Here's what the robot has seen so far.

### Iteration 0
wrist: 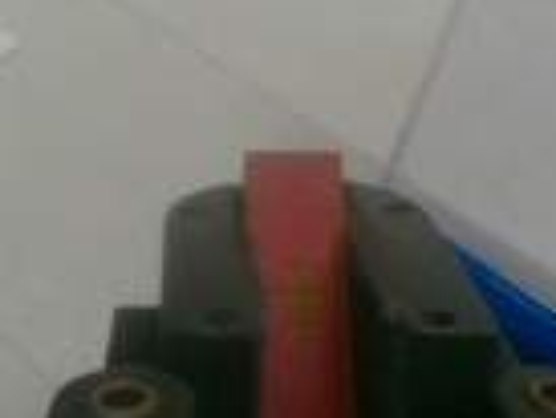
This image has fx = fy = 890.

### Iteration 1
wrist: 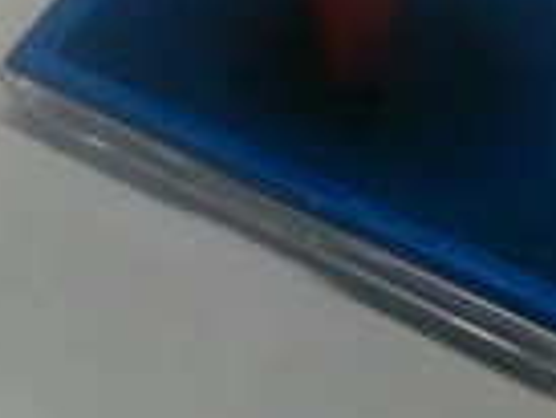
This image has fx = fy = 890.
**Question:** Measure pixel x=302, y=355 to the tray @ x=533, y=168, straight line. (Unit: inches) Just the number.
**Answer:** 2.3

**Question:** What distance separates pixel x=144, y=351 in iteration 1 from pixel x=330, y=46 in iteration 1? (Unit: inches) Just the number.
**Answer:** 2.8

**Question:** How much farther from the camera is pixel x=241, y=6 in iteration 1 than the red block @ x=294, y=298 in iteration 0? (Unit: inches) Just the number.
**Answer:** 4.0

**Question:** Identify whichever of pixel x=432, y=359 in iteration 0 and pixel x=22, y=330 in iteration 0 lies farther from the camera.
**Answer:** pixel x=22, y=330 in iteration 0

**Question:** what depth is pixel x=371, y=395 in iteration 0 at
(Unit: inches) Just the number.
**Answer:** 3.3

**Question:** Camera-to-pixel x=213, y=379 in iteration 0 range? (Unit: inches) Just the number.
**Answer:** 3.1

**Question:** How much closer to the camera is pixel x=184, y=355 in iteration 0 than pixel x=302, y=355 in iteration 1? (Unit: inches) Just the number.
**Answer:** 3.9

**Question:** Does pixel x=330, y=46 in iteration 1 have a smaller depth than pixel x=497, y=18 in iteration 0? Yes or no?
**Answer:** Yes

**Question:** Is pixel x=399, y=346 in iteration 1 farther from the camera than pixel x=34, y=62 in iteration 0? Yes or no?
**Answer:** No

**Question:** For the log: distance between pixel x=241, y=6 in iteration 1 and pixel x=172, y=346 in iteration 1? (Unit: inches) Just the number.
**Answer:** 3.0

